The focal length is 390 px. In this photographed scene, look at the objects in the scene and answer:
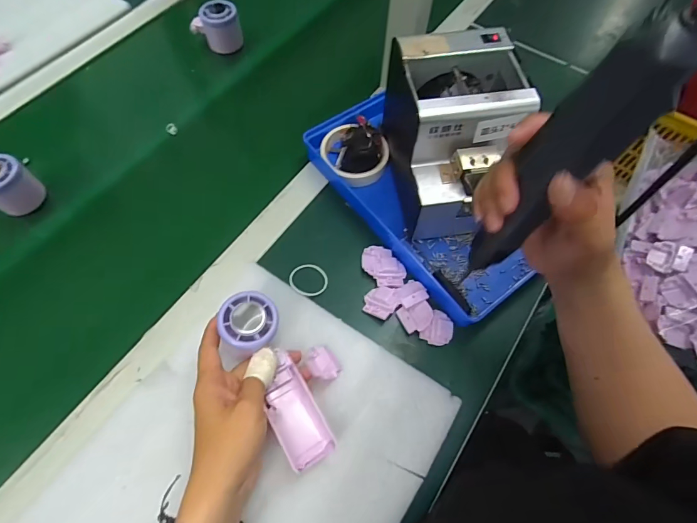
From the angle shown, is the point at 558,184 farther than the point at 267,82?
No

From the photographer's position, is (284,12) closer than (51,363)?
Yes

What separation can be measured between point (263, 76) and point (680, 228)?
62.6 cm

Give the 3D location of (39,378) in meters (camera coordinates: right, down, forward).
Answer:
(-0.633, 0.239, 0.799)

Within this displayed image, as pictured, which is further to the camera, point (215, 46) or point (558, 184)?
point (215, 46)

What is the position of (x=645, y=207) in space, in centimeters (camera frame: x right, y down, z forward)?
(34.8, -6.3, 45.8)

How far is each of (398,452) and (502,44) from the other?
435 mm

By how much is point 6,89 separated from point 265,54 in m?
0.387

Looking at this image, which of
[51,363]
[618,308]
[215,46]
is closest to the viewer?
[618,308]

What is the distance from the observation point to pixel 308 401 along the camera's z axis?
1.202ft

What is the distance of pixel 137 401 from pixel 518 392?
2.060 feet

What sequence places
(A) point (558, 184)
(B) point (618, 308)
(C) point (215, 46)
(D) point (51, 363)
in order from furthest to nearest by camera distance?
1. (D) point (51, 363)
2. (C) point (215, 46)
3. (B) point (618, 308)
4. (A) point (558, 184)

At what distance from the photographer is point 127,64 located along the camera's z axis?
0.630m

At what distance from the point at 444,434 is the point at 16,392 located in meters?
0.862

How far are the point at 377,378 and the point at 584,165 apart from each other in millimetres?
274

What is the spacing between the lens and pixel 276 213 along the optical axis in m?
0.496

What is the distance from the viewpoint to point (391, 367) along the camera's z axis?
409mm

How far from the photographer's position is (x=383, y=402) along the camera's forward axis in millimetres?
396

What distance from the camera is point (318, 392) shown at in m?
0.396

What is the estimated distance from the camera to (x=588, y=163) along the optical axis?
0.221 m

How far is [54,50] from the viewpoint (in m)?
0.621

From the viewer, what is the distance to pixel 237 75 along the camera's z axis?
0.643 metres

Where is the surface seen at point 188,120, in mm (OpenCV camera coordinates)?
(-258, -228, 630)
